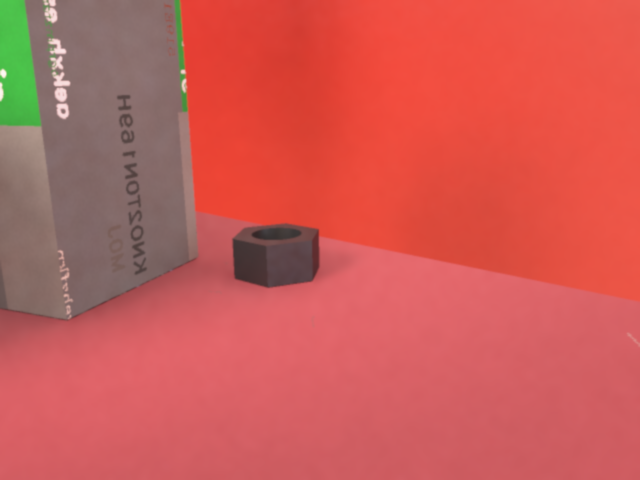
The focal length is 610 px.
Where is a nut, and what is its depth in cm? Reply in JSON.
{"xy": [276, 255], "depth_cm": 18.7}
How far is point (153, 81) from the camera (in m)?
0.189
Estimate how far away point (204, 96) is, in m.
0.665
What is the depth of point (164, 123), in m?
0.196
